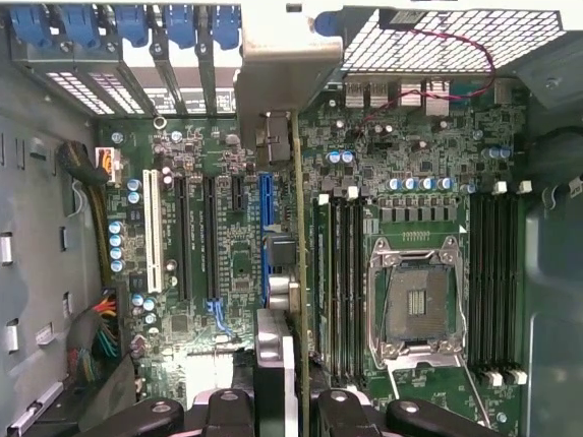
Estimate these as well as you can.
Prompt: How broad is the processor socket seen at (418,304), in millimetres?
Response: approx. 75 mm

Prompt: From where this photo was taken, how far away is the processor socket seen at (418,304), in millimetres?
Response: approx. 310 mm

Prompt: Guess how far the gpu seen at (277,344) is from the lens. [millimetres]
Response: approx. 125 mm

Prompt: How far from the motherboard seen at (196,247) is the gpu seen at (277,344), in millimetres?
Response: approx. 179 mm

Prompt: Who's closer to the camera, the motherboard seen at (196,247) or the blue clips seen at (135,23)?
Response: the blue clips

